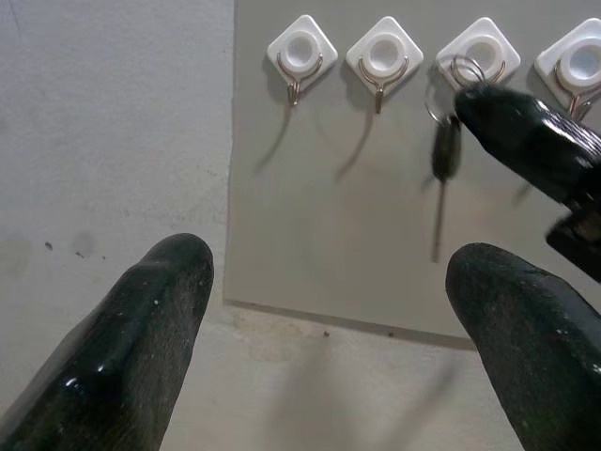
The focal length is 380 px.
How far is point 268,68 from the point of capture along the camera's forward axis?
29.9 centimetres

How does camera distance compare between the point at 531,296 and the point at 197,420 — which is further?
the point at 197,420

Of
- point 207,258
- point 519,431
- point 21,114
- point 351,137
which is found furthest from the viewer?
point 21,114

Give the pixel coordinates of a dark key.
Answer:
(446, 151)

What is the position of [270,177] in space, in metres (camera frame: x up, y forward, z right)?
(0.040, 0.315, -0.029)

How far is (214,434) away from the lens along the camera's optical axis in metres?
0.386

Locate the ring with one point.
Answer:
(465, 70)

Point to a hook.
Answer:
(481, 48)

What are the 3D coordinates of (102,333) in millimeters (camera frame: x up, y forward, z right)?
(-17, 59, -32)

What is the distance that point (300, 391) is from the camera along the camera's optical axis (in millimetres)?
356

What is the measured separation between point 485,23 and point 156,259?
27.8 centimetres

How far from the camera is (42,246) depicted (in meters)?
0.380

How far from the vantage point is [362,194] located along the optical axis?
0.988ft

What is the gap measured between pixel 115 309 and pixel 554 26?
1.029ft

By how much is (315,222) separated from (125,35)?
22.6cm

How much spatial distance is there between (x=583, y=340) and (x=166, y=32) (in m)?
0.347

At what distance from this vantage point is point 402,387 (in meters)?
0.333

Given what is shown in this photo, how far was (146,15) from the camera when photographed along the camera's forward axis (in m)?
0.314

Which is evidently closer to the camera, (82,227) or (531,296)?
(531,296)

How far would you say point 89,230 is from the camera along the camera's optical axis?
1.199ft
